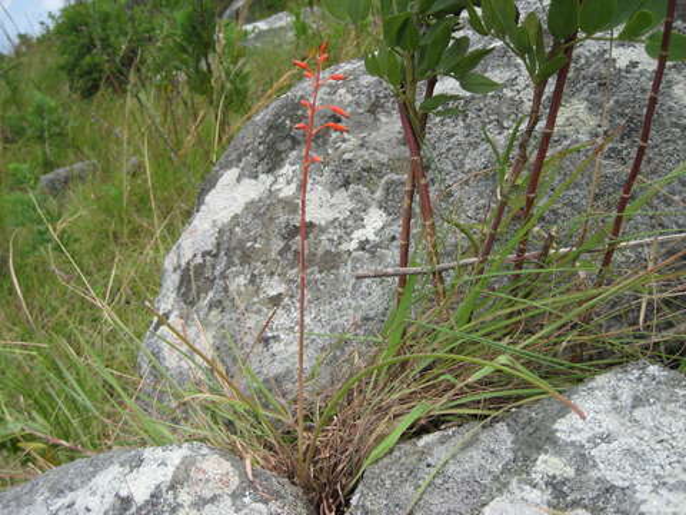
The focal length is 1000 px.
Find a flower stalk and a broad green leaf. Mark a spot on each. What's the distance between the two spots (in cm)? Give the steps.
Flower stalk: at (302, 249), depth ~ 88.0 cm
Broad green leaf: at (395, 434), depth ~ 90.4 cm
Difference across the image ~ 18.6 cm
Depth difference = 90.4 - 88.0 = 2.4 cm
Total distance = sqrt(difference across the image**2 + depth difference**2) = sqrt(18.6**2 + 2.4**2) = 18.8 cm
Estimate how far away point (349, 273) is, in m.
1.108
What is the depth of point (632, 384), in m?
0.869
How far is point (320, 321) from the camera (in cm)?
108.5
